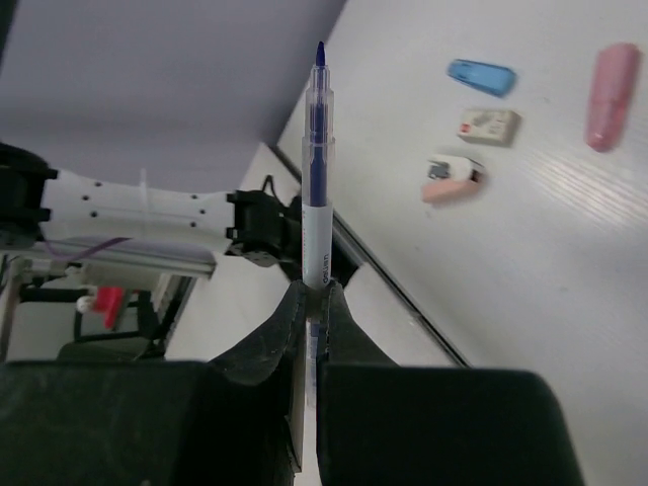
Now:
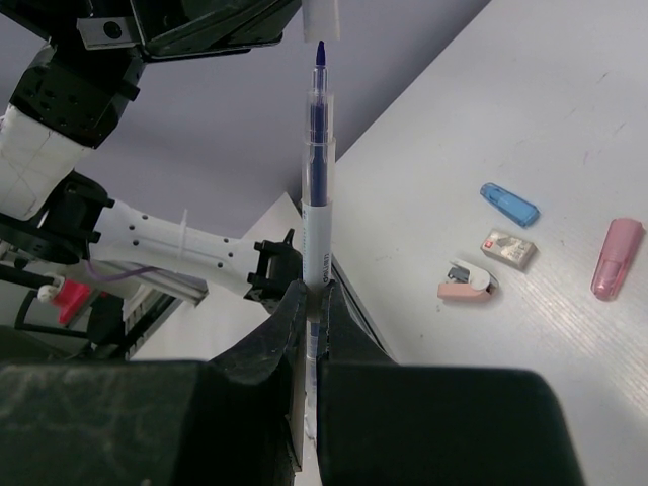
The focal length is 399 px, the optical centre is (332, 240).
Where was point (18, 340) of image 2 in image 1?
[87, 351]
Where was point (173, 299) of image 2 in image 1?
[190, 279]
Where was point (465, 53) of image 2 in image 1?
out of view
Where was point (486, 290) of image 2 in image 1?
[471, 179]
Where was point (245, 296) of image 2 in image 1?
[226, 252]
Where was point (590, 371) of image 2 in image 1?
[600, 235]
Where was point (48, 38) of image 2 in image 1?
out of view
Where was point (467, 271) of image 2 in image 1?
[446, 165]
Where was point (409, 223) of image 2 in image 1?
[383, 133]
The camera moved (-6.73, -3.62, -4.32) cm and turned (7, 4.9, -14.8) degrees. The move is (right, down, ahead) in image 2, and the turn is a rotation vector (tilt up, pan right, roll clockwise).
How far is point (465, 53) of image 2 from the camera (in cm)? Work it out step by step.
Same point in image 1: out of view, so can't triangulate
Depth by eye ~ 68.4 cm
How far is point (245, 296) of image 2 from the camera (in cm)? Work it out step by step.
Same point in image 1: (226, 252)
Lens distortion: small
Without the rotation = (226, 252) rotated by (-7, -4.9, 14.8) degrees = (182, 269)
Disparity in x = 182 - 245 = -63 px
Pixels from centre = 182 - 332 = -150 px
Depth = (focal length * move right - pixels from centre * move ahead) / disparity = (399 * (-6.73) - (-150) * (-4.32)) / (-63) = (-2685.27 - 648) / (-63) = -3333.27 / (-63) = 52.9 cm
